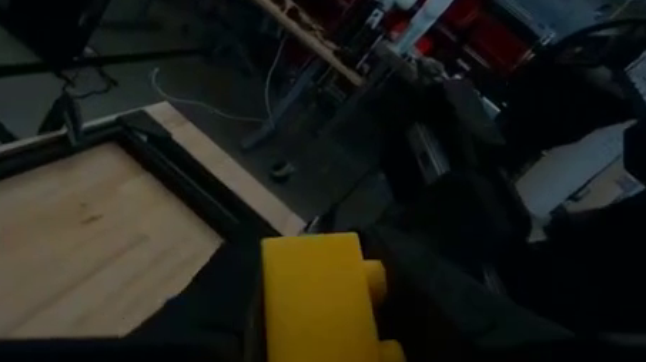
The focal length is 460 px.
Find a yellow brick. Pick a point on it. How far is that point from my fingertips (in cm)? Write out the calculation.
Where the fingertips would meet: at (323, 246), depth: about 11.0 cm
Yellow brick: at (318, 325), depth: about 7.8 cm
Forward = object depth - fingertip depth = 7.8 - 11.0 = -3.2 cm
Right of the fingertips: about -0.4 cm
Down from the fingertips: about 0.8 cm
Total distance = sqrt(forward^2 + right^2 + down^2) = sqrt((-3.2)^2 + (-0.4)^2 + 0.8^2) = 3.3 cm
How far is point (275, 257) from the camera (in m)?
0.086
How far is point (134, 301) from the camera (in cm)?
44.3
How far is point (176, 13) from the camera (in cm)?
382.8
